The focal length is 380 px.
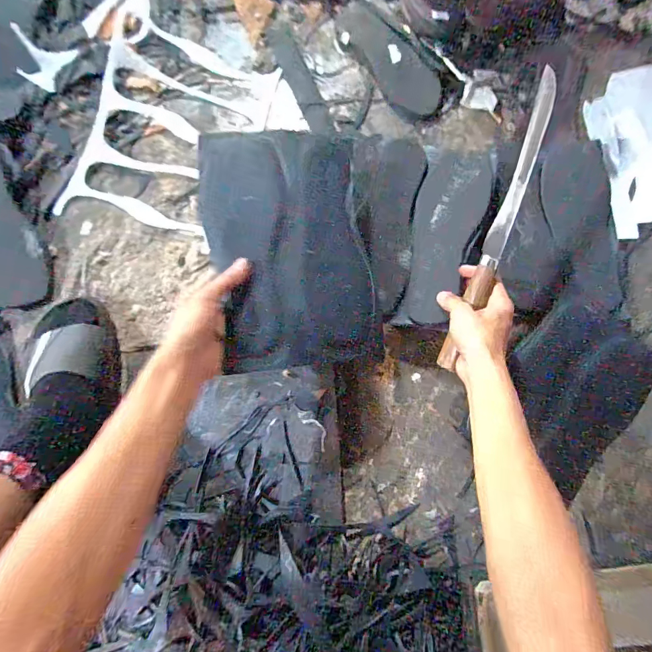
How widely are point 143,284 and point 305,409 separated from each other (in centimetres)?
31.9

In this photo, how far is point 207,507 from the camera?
1.592 ft

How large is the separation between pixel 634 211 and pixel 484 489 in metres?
0.474

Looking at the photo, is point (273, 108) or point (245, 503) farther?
point (273, 108)

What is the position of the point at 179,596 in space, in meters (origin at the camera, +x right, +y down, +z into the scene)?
(-0.163, 0.309, 0.441)

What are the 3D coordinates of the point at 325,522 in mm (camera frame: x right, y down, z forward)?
(2, 248, 467)

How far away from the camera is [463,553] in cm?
43.2

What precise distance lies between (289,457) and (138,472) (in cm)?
20.0

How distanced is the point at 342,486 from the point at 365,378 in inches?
5.58

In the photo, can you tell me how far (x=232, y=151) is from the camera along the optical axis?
0.459 m

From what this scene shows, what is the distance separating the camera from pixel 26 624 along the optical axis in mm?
263

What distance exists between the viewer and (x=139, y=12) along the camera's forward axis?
686 millimetres

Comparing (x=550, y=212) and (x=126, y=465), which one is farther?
(x=550, y=212)

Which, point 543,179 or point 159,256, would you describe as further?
point 159,256

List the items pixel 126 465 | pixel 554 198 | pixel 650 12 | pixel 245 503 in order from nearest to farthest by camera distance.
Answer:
pixel 126 465 → pixel 245 503 → pixel 554 198 → pixel 650 12

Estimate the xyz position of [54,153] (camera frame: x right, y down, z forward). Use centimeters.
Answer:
(-42.1, -26.9, 66.3)

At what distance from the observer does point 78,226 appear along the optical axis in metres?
0.626

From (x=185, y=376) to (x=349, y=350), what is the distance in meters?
0.214

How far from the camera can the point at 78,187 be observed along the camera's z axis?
640mm

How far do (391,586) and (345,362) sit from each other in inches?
10.96

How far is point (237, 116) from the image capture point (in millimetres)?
658

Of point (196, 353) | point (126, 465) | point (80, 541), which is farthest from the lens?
point (196, 353)

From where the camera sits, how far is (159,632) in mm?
425
